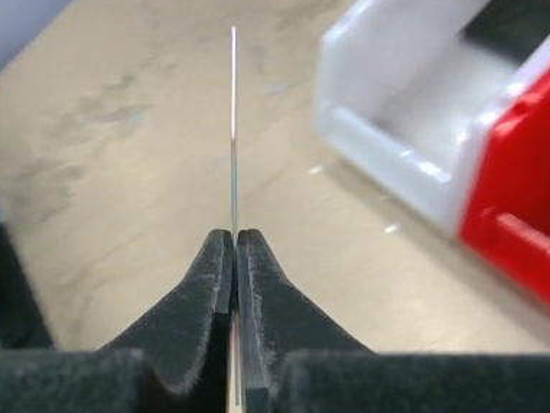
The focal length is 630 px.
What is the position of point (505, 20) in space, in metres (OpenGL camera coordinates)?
(0.145, 0.117, -0.397)

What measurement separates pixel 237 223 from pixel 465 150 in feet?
0.587

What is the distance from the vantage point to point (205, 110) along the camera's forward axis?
498 mm

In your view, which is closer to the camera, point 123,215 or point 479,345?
point 479,345

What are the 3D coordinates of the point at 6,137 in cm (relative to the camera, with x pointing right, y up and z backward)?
(-27.2, 6.9, -61.6)

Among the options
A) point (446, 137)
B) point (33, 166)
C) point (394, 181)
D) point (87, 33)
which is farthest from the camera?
point (87, 33)

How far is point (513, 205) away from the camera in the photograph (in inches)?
12.44

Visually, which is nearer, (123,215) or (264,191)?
(264,191)

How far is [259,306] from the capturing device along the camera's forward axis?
3.75 inches

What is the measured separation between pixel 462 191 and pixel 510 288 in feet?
0.205

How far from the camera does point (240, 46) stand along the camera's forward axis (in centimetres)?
51.3

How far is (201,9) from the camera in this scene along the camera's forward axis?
1.837ft

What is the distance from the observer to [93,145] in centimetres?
54.6

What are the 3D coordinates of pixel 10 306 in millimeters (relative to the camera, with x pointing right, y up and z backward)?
(-210, -79, -490)

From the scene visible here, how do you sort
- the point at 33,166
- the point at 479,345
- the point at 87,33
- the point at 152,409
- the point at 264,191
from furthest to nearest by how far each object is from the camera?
the point at 87,33, the point at 33,166, the point at 264,191, the point at 479,345, the point at 152,409

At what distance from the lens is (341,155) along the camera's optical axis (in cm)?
41.8

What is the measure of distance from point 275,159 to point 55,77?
0.304 meters

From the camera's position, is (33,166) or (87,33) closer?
(33,166)

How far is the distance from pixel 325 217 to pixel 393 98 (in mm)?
91

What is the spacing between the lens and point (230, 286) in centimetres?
10.5

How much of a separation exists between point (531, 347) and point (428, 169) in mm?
101

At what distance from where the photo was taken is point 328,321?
91 millimetres

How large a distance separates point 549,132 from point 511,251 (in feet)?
0.193
